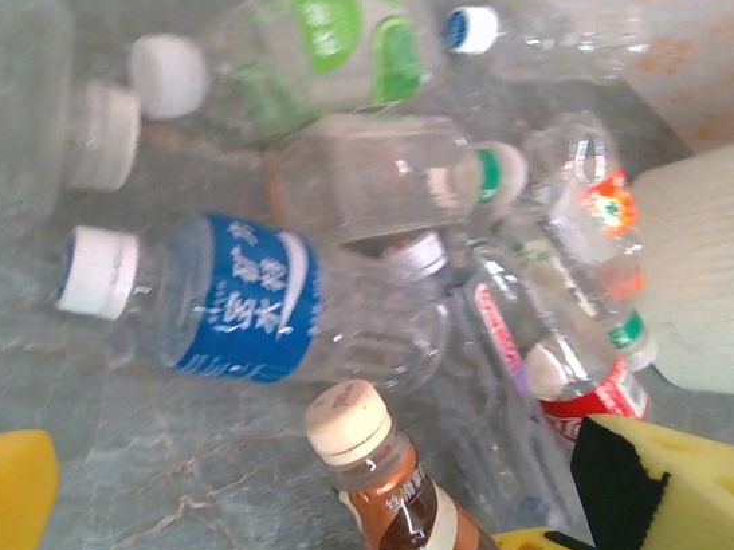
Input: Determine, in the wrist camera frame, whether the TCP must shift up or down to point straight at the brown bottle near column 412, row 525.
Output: down
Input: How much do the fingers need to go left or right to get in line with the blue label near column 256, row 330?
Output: left 2.0 cm
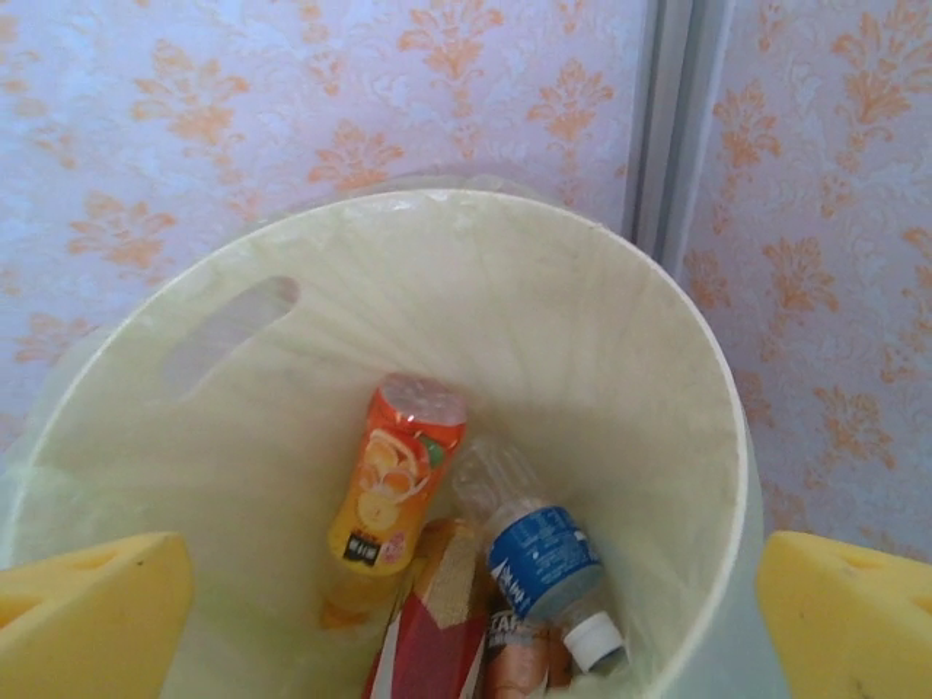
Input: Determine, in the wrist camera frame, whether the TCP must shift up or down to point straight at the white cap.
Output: down
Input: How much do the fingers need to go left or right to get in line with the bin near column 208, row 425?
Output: left 13.8 cm
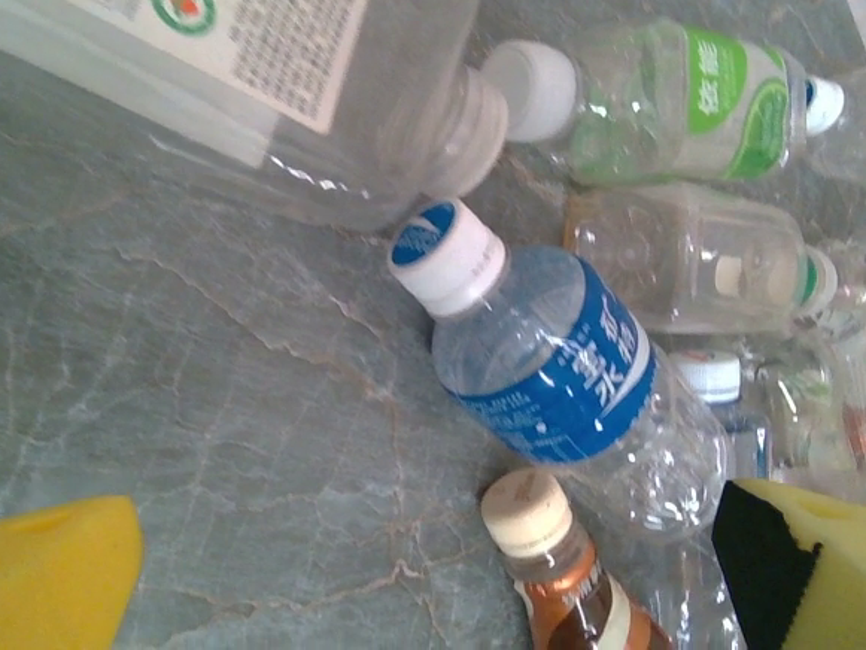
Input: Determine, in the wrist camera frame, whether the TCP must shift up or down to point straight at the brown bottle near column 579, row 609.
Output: down
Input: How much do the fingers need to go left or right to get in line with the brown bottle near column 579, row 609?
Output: right 5.7 cm
